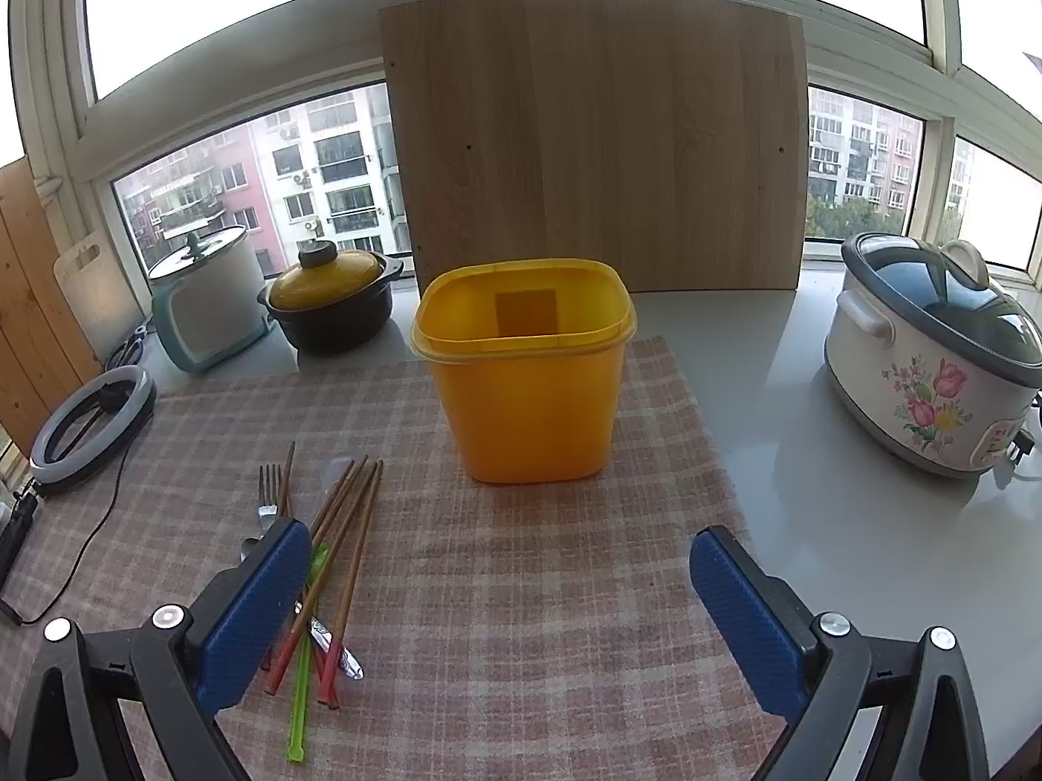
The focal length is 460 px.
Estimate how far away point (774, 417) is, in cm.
37.9
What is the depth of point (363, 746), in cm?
20.4
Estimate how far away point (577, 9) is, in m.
0.39
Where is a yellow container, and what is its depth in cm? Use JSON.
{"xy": [524, 343], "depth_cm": 26.0}
